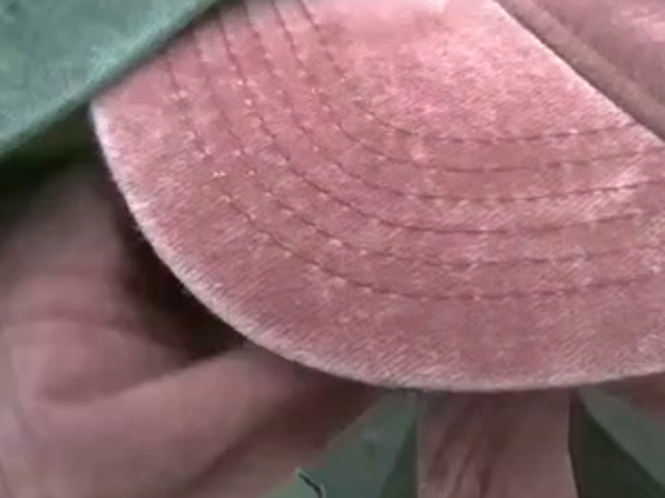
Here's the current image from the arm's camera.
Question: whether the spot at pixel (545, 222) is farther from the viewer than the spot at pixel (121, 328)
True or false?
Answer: false

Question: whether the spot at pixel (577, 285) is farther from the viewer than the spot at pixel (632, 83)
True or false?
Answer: false

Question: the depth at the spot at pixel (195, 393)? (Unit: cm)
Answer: 13.3 centimetres

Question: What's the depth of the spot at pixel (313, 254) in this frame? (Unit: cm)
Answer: 13.0 centimetres

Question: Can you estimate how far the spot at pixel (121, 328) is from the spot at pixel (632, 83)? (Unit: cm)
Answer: 11.7 centimetres

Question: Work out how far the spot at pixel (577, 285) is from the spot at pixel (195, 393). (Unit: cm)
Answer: 7.4 centimetres

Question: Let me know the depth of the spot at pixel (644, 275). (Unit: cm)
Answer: 11.6 centimetres

